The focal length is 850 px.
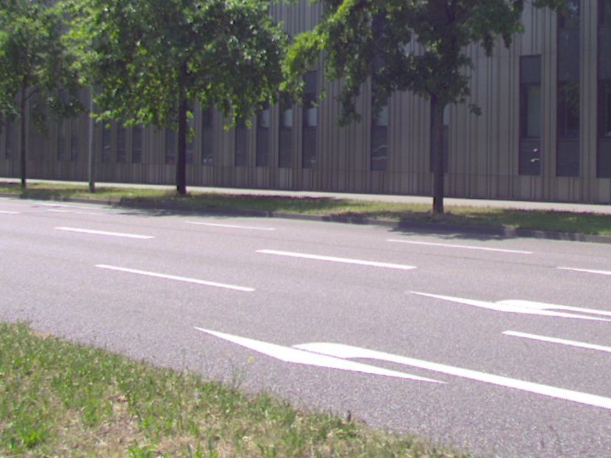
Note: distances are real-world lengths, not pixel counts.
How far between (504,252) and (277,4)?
15.9 meters

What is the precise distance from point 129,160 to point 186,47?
1712cm

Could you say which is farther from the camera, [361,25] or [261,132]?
[261,132]

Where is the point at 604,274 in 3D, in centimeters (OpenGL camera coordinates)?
(390, -58, -1095)

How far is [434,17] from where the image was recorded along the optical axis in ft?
62.7

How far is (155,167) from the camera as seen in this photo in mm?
39409

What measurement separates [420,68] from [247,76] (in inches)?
268

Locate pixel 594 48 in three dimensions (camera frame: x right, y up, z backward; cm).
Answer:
(850, 511, -2399)

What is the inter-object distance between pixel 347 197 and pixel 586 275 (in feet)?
63.5

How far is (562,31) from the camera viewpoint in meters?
24.7

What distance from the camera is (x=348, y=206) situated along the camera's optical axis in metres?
25.4

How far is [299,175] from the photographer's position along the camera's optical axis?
32.9 metres

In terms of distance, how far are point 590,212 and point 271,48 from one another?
983 cm

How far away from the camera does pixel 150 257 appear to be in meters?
12.6

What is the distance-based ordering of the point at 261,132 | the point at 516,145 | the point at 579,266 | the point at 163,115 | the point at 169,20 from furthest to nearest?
the point at 261,132 > the point at 163,115 > the point at 516,145 > the point at 169,20 > the point at 579,266

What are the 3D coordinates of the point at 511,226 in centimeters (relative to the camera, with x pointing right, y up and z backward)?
(429, 4, -1752)

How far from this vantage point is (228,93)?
2528cm

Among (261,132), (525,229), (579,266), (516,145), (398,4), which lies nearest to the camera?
(579,266)

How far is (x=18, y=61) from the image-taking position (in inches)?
1293

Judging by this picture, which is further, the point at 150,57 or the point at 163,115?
the point at 163,115

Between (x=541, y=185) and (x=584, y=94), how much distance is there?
300 centimetres

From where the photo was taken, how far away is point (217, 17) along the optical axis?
24861mm

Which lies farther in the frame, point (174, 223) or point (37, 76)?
point (37, 76)
